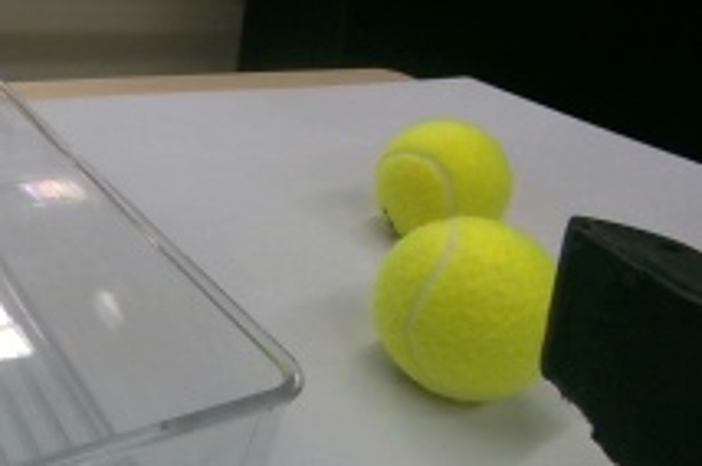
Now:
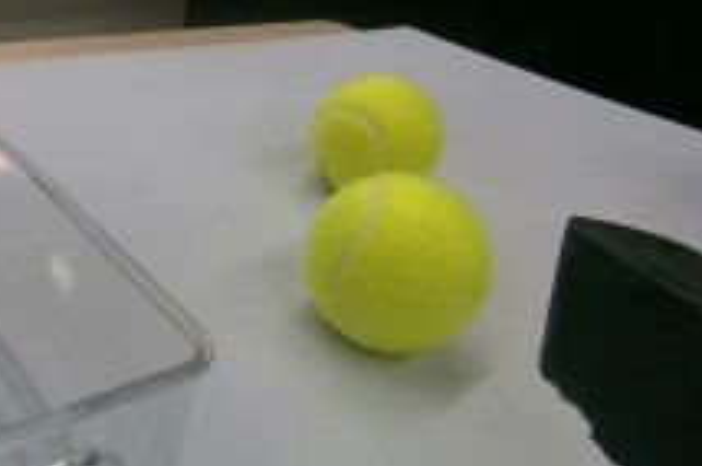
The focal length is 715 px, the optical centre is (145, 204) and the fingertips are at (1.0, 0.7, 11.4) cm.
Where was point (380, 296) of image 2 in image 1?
[454, 339]
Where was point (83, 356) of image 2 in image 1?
[154, 384]
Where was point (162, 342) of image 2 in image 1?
[249, 368]
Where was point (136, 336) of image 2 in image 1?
[221, 361]
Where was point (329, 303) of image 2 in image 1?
[399, 345]
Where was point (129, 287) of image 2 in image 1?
[213, 313]
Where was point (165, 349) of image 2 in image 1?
[252, 375]
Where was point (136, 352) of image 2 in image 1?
[220, 378]
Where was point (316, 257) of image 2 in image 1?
[386, 298]
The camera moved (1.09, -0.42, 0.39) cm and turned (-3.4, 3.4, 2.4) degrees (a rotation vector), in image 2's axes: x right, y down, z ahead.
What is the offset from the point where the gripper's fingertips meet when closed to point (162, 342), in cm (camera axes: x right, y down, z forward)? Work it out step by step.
Match in image 1: (249, 368)
Lens distortion: small
With the camera's turn undone = (249, 368) rotated by (3.4, -3.4, -2.4) degrees = (211, 319)
Parallax in x = 211 − 162 = 49 px
Pixels from centre = 211 − 145 = 66 px
Depth = (focal length × move right − pixels from centre × move ahead) / parallax = (715 × 1.09 − 66 × 0.39) / 49 = (779.35 − 25.74) / 49 = 753.61 / 49 = 15.4 cm
Right of the camera = (x − centre x) × depth / focal length = (162 − 145) × 15.4 / 715 = 0.4 cm
Down from the camera = (y − centre y) × depth / focal length = (342 − 204) × 15.4 / 715 = 3.0 cm
Offset = (right, down, depth) − fingertips = (0.4, 3.0, 15.4) − (1.0, 0.7, 11.4) = (-0.6, 2.3, 4.0) cm
Between the fingers? no
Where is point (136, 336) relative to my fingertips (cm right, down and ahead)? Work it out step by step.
Match in image 1: (221, 361)
Lens distortion: small
With the camera's turn undone = (221, 361) rotated by (3.4, -3.4, -2.4) degrees = (183, 314)
Parallax in x = 183 − 136 = 47 px
Pixels from centre = 183 − 145 = 38 px
Depth = (focal length × move right − pixels from centre × move ahead) / parallax = (715 × 1.09 − 38 × 0.39) / 47 = (779.35 − 14.82) / 47 = 764.53 / 47 = 16.3 cm
Right of the camera = (x − centre x) × depth / focal length = (136 − 145) × 16.3 / 715 = -0.2 cm
Down from the camera = (y − centre y) × depth / focal length = (336 − 204) × 16.3 / 715 = 3.0 cm
Offset = (right, down, depth) − fingertips = (-0.2, 3.0, 16.3) − (1.0, 0.7, 11.4) = (-1.2, 2.3, 4.9) cm
Between the fingers? no
